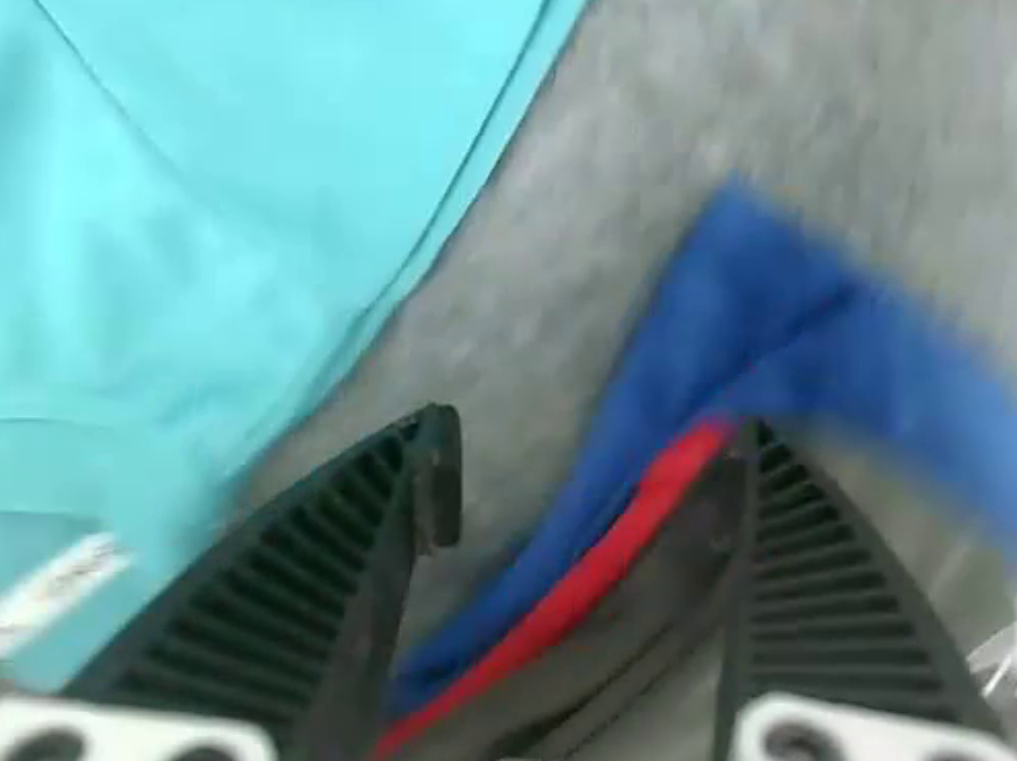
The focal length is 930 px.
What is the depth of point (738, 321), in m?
0.234
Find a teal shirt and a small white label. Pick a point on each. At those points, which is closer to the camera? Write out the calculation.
Teal shirt: pixel (200, 56), depth: about 20.0 cm
Small white label: pixel (93, 560), depth: about 22.1 cm
Comparison: 20.0 < 22.1
Answer: teal shirt
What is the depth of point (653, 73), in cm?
22.6
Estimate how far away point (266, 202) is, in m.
0.211
